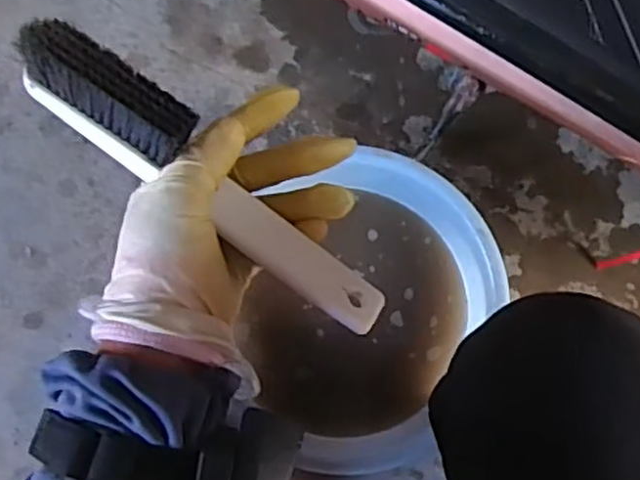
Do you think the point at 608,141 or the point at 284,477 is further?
the point at 608,141

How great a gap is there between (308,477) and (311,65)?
0.509 metres

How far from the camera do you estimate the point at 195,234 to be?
0.322m

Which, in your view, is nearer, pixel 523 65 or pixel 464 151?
pixel 523 65

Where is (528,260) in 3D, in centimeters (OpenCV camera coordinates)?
(26.2, 2.6, 84.4)

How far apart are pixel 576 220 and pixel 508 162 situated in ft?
0.372

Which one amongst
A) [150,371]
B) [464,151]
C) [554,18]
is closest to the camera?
[150,371]

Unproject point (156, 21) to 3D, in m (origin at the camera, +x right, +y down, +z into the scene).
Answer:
(-0.205, -0.274, 0.898)

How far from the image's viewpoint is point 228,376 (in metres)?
0.323

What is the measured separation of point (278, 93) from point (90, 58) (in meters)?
0.103

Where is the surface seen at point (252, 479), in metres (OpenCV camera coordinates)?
(-0.030, 0.107, 0.302)

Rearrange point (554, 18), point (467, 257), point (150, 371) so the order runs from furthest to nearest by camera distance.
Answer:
point (467, 257) → point (554, 18) → point (150, 371)

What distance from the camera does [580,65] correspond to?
0.607 meters

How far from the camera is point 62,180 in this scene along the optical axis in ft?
2.698

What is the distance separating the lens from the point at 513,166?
862 mm

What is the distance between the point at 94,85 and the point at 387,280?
0.504 metres

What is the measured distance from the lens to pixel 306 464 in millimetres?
654

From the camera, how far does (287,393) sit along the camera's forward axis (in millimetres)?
868

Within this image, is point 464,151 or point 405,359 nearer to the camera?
point 405,359

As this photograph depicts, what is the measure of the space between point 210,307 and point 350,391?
0.596m

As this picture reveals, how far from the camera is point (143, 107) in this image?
330mm

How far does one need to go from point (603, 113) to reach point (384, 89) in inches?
12.78

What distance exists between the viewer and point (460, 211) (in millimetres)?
739
